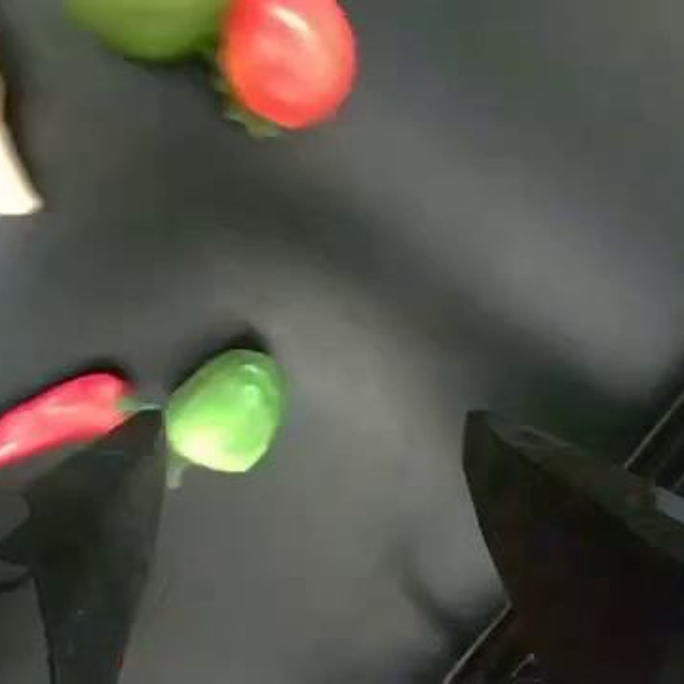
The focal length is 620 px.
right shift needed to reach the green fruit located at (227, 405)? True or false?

False.

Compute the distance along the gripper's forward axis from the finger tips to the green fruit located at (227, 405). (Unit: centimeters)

5.4 cm.

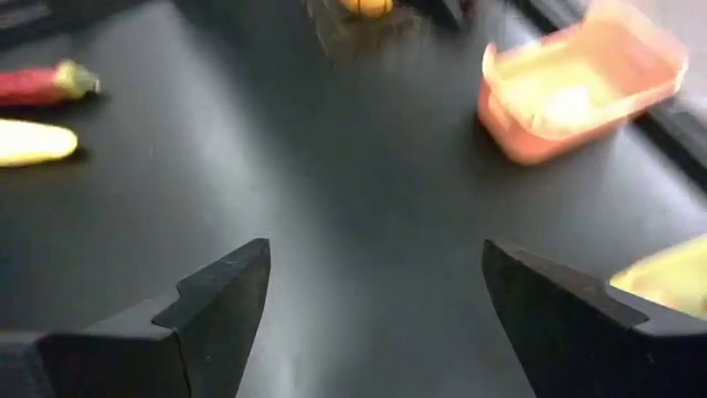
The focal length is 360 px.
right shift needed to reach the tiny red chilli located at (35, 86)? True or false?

False.

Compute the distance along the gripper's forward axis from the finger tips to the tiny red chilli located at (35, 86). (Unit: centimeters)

28.5 cm.

